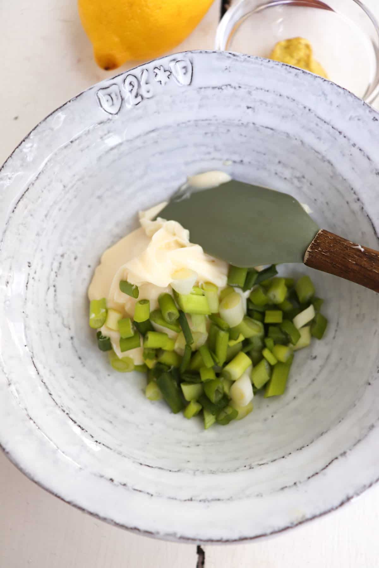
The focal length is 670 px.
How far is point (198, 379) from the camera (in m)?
0.307
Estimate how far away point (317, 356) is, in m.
0.307
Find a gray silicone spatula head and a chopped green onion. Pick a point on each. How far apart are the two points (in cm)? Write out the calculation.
Gray silicone spatula head: pixel (244, 224), depth ≈ 30.8 cm
Chopped green onion: pixel (170, 392), depth ≈ 30.5 cm
Gap across the image ≈ 8.4 cm
Depth gap = 30.8 − 30.5 = 0.3 cm
Distance = √(gap across the image² + depth gap²) = √(8.4² + 0.3²) = 8.4 cm
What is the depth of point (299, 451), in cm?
27.0
